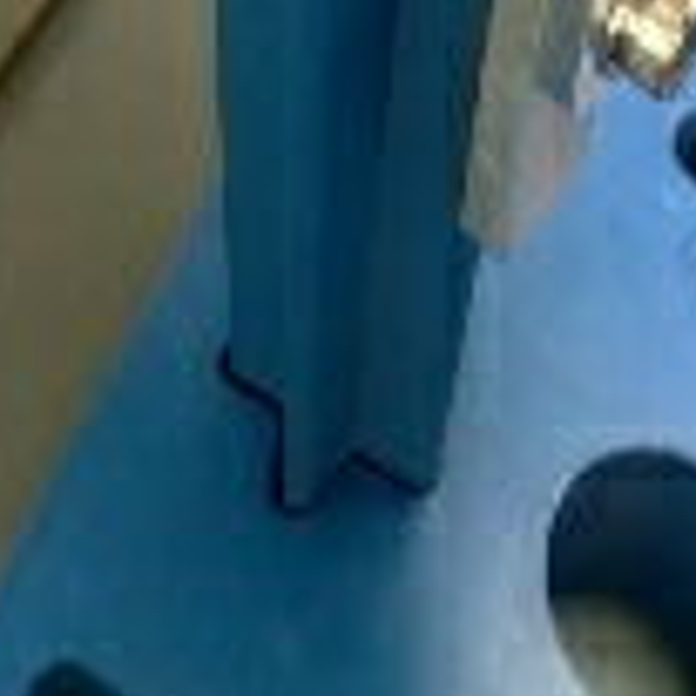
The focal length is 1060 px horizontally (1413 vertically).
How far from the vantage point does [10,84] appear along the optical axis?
1.000 feet

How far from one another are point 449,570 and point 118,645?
0.193ft

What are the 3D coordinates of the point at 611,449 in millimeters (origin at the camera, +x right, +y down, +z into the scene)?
(50, 14, 203)

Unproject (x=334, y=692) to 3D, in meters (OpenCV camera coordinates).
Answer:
(-0.002, 0.043, 0.181)

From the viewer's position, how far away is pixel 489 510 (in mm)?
197

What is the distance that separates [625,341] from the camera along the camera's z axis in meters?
0.21

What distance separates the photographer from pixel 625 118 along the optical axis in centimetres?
23.9

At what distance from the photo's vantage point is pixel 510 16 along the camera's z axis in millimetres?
111

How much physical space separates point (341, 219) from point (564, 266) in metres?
0.09

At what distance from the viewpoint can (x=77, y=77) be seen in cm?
30.6

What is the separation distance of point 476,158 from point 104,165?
0.18 meters

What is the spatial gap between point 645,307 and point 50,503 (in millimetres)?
120

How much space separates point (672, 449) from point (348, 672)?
7.0 cm

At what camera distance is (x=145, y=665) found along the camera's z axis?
0.597 ft

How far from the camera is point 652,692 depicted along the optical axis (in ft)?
0.73

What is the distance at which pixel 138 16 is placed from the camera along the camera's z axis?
1.038ft

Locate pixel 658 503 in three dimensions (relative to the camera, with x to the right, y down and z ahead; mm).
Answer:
(61, 23, 210)

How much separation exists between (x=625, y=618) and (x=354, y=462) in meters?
0.07
